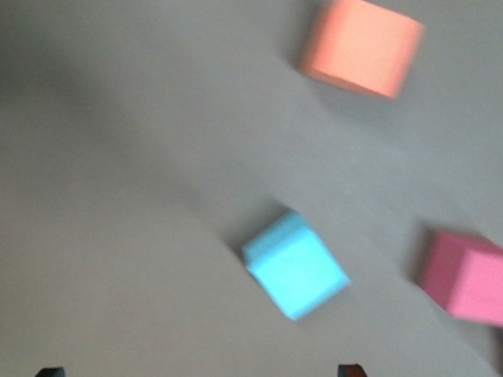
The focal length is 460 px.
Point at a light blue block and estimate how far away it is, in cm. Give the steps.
Pixel: (295, 265)
Opposite edges: (265, 230), (320, 303)
Size in the image = sqrt((320 - 265)**2 + (303 - 230)**2) = 91 px
Physical size ~ 8.2 cm
Distance = focal length * physical size / size in the image = 460 * 8.2 / 91 = 41.5 cm
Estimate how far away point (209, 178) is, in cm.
42.7
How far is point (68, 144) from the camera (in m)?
0.414
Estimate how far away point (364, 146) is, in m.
0.427
